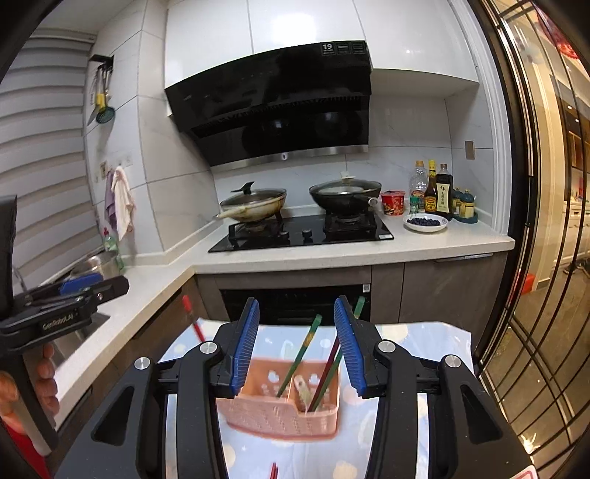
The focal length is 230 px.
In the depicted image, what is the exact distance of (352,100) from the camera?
81.4 centimetres

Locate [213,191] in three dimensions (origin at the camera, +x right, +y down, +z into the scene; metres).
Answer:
(-0.500, -0.342, 1.289)

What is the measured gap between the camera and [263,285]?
83.0 cm

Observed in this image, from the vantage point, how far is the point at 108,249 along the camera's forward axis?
83.4cm

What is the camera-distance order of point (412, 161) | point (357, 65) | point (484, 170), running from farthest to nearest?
point (412, 161), point (484, 170), point (357, 65)

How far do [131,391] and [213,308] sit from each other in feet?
3.100

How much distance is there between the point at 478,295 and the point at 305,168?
1076 mm

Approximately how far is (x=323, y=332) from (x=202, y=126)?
1.016 metres

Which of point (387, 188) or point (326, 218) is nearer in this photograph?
point (326, 218)

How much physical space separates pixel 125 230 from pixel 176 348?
1.977 feet

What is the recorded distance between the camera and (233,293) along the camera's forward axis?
2.877 feet

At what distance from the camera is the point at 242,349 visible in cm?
8.3

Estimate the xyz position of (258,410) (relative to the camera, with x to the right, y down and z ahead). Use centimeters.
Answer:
(-4.7, 20.2, 22.9)

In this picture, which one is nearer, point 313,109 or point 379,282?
point 379,282

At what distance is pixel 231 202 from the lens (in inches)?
38.92

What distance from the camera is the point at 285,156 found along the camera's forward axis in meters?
1.141

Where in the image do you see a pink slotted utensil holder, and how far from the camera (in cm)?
[280, 404], 21.1 cm

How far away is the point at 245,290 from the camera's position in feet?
2.817
